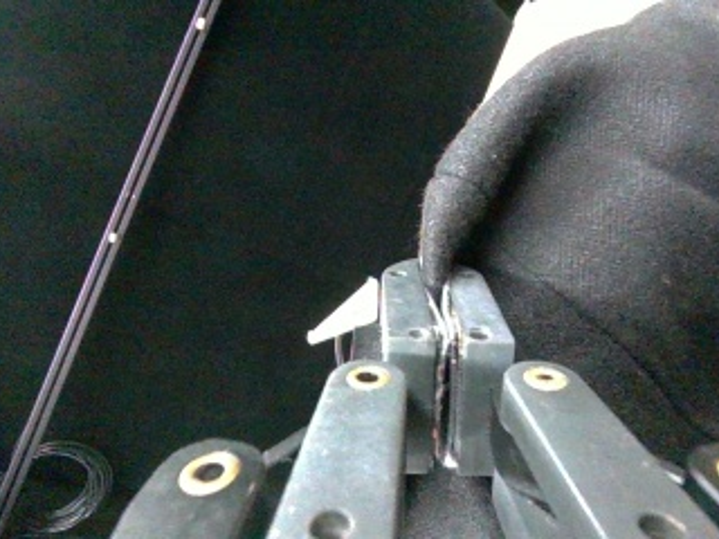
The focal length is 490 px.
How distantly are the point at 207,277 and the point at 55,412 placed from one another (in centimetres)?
49.4

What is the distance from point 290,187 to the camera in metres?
1.327

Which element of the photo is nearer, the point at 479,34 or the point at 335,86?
the point at 335,86

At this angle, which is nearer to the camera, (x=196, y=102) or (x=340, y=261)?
(x=196, y=102)

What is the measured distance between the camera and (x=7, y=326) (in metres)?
1.150

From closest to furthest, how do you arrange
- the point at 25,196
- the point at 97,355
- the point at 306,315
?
the point at 25,196 < the point at 97,355 < the point at 306,315

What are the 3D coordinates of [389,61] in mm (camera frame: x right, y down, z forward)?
(86, -578, 1352)

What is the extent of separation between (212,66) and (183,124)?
0.512 ft

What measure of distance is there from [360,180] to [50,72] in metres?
0.756

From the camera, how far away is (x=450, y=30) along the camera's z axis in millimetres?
1401

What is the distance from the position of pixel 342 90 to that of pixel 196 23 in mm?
387

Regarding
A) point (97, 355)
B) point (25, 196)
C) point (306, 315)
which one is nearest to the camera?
point (25, 196)

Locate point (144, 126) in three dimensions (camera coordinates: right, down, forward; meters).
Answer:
(-0.491, -0.329, 1.147)

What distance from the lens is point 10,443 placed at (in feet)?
3.971

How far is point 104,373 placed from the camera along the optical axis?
4.155 ft

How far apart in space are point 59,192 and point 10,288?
245 millimetres

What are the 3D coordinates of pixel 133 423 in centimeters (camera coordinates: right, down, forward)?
(-59.8, 41.0, 132.7)

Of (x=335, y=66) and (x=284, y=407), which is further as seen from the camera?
(x=284, y=407)

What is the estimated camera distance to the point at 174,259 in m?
1.259

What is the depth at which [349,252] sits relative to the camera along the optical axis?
1.437 meters

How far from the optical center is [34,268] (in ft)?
3.737

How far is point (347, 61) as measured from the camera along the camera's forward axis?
1.308 m

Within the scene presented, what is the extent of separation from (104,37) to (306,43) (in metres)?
0.459
